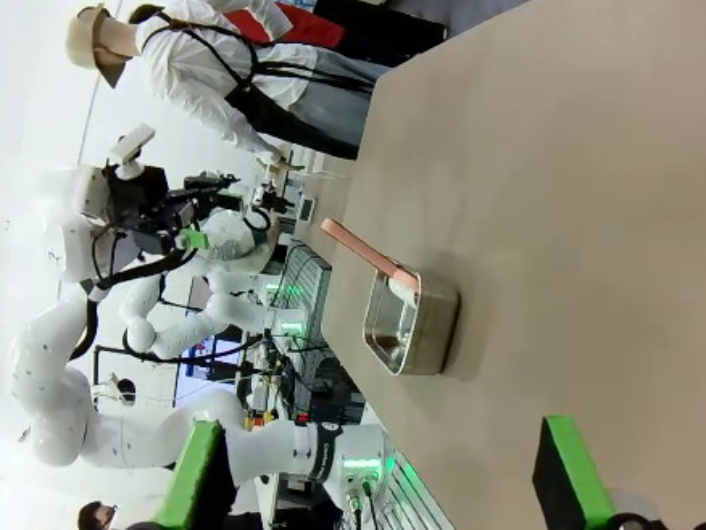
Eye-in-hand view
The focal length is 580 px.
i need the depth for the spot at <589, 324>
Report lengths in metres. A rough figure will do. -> 0.44m.
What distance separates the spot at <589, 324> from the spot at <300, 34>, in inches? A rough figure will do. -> 65in.
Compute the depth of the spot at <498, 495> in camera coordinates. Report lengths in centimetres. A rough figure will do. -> 51cm.
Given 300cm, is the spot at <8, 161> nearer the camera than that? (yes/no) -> No.
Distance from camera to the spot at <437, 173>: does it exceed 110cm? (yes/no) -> No.
